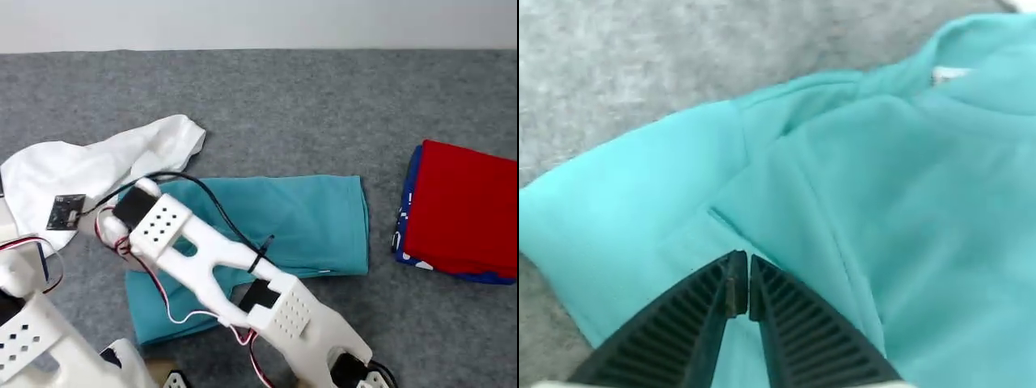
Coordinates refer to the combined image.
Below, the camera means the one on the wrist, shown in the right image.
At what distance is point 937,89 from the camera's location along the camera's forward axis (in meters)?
0.14

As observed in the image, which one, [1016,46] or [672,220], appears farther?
[672,220]

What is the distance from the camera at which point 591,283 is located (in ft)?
0.55

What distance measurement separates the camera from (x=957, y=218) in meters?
0.14

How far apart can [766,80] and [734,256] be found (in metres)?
0.07

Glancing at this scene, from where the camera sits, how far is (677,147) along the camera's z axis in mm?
153

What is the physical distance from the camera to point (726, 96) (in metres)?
0.15

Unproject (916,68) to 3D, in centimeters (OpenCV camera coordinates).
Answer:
(4.7, -4.3, 14.3)

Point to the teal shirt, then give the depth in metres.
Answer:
(915, 186), 0.143 metres

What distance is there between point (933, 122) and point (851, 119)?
27 mm

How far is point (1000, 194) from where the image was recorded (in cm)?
13.9

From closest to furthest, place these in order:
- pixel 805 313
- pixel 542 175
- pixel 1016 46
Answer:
pixel 805 313, pixel 1016 46, pixel 542 175

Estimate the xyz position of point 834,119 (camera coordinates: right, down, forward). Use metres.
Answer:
(0.020, -0.026, 0.143)

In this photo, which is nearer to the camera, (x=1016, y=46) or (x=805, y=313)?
(x=805, y=313)

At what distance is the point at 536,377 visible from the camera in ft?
0.62

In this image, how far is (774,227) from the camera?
0.492 ft

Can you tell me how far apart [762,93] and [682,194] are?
0.156ft

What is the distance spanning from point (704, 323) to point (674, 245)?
6.6 cm
